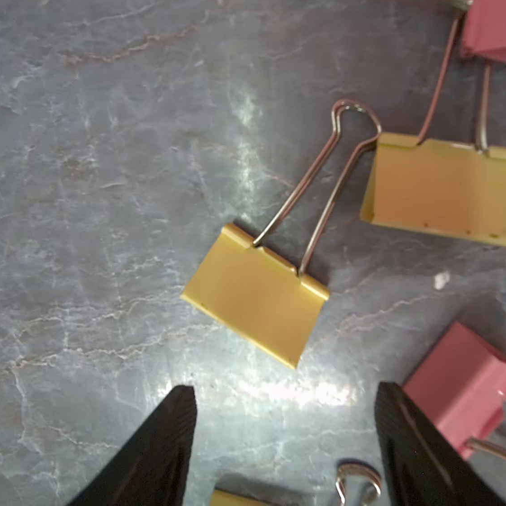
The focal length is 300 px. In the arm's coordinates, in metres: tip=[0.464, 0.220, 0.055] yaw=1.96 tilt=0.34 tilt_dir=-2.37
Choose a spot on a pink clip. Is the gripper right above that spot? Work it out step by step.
Pink clip: at (459, 386)
Spot straight below the gripper: (291, 357)
Error right in the picture ≈ 0.064 m
Error up in the picture ≈ -0.007 m
Picture right, in the arm's axes = (cos(yaw), sin(yaw)) = (cos(1.96), sin(1.96)) = (-0.379, 0.925)
Picture up, in the arm's axes = (-sin(yaw), cos(yaw)) = (-0.925, -0.379)
Move = error right × picture right + error up × picture up = 0.064 × (-0.379, 0.925) + (-0.007) × (-0.925, -0.379) = (-0.018, 0.062) m
Target = tip + move = (0.464, 0.220) + (-0.018, 0.062) = (0.446, 0.282) m
Length of the move = √((-0.018)² + 0.062²) = 0.065 m
Lined up (within 0.02 m)? 0.065 ≥ 0.02, so no
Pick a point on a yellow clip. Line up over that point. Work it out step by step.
Yellow clip: at (261, 295)
Spot straight below the gripper: (291, 357)
Error right in the picture ≈ -0.014 m
Error up in the picture ≈ 0.022 m
Picture right, in the arm's axes = (cos(yaw), sin(yaw)) = (cos(1.96), sin(1.96)) = (-0.379, 0.925)
Picture up, in the arm's axes = (-sin(yaw), cos(yaw)) = (-0.925, -0.379)
Move = error right × picture right + error up × picture up = -0.014 × (-0.379, 0.925) + 0.022 × (-0.925, -0.379) = (-0.015, -0.021) m
Target = tip + move = (0.464, 0.220) + (-0.015, -0.021) = (0.449, 0.199) m
Length of the move = √((-0.015)² + (-0.021)²) = 0.026 m
Lined up to begin with (within 0.02 m)? 0.026 ≥ 0.02, so no
